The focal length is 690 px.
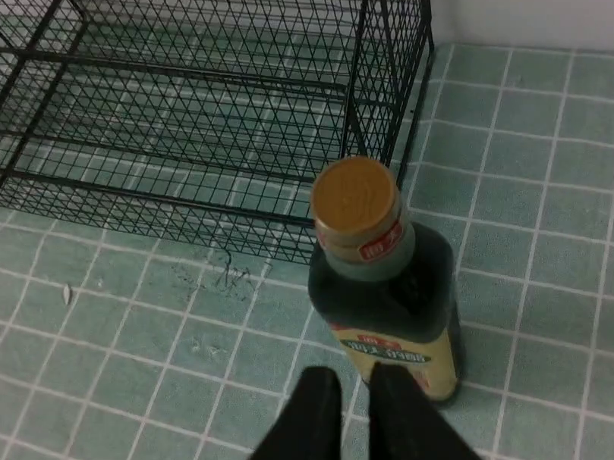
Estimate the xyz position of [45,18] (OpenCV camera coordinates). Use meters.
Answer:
(-0.263, -0.213, 0.708)

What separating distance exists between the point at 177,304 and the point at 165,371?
5.4 cm

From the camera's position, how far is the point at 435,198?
1.739 ft

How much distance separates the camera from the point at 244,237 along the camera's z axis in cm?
55.2

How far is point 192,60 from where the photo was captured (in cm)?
66.0

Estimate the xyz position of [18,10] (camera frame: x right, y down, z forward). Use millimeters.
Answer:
(-289, -221, 709)

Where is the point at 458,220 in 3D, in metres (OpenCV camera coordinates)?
(0.114, -0.007, 0.516)

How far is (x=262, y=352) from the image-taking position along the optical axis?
1.660ft

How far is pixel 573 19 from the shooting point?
0.53m

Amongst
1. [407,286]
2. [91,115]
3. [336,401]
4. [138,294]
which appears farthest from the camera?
[91,115]

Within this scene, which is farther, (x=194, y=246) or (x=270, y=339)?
(x=194, y=246)

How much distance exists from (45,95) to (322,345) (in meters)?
0.39

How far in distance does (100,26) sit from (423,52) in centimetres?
34.6

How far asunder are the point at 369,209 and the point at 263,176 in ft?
1.08

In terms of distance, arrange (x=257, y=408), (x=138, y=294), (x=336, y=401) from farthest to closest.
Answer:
1. (x=138, y=294)
2. (x=257, y=408)
3. (x=336, y=401)

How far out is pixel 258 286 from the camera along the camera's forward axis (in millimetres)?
533

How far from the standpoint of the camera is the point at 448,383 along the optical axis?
1.341 ft

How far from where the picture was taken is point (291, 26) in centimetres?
63.7

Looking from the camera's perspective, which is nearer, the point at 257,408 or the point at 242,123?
the point at 257,408

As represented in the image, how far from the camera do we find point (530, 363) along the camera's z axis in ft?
1.49

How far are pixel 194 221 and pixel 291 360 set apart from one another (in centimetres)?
15.2

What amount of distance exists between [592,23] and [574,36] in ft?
0.07

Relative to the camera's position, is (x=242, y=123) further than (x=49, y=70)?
No
